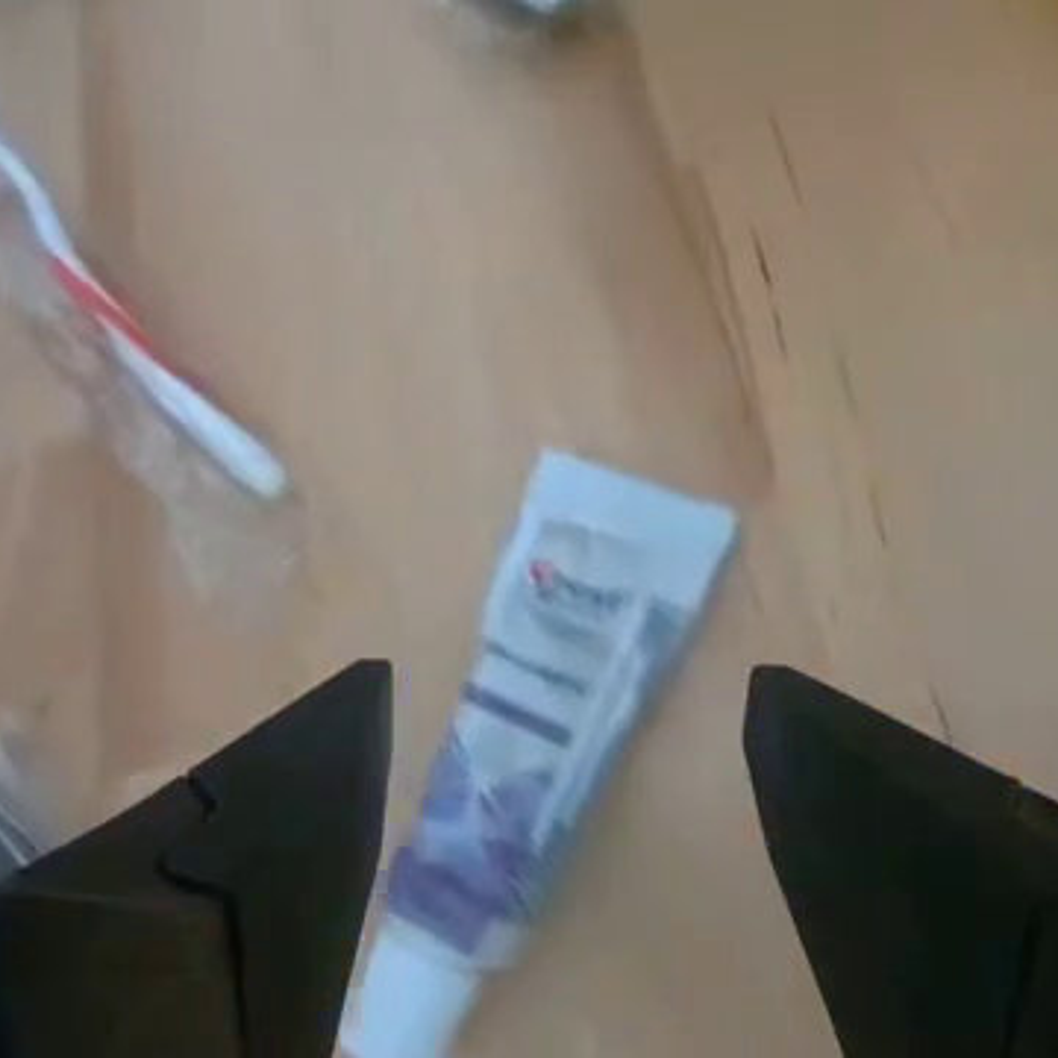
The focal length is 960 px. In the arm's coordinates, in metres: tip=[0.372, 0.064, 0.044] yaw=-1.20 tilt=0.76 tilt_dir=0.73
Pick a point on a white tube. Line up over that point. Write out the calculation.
White tube: pixel (536, 706)
Going straight down, the gripper lands at: (666, 754)
Error right in the image ≈ -0.018 m
Error up in the image ≈ 0.007 m
Image right, in the arm's axes = (cos(yaw), sin(yaw)) = (cos(-1.20), sin(-1.20)) = (0.362, -0.932)
Image up, in the arm's axes = (-sin(yaw), cos(yaw)) = (0.932, 0.362)
Move = error right · image right + error up · image up = -0.018 · (0.362, -0.932) + 0.007 · (0.932, 0.362) = (0.000, 0.019) m
Target = tip + move = (0.372, 0.064) + (0.000, 0.019) = (0.372, 0.083) m
Length of the move = √(0.000² + 0.019²) = 0.019 m
Lined up before moving (within 0.02 m)? 0.019 < 0.02, so yes
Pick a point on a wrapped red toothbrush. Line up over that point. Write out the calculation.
Wrapped red toothbrush: pixel (98, 295)
Going straight down, the gripper lands at: (666, 754)
Error right in the image ≈ -0.119 m
Error up in the image ≈ 0.103 m
Image right, in the arm's axes = (cos(yaw), sin(yaw)) = (cos(-1.20), sin(-1.20)) = (0.362, -0.932)
Image up, in the arm's axes = (-sin(yaw), cos(yaw)) = (0.932, 0.362)
Move = error right · image right + error up · image up = -0.119 · (0.362, -0.932) + 0.103 · (0.932, 0.362) = (0.053, 0.148) m
Target = tip + move = (0.372, 0.064) + (0.053, 0.148) = (0.425, 0.212) m
Length of the move = √(0.053² + 0.148²) = 0.157 m
Lined up before moving (within 0.02 m)? 0.157 ≥ 0.02, so no
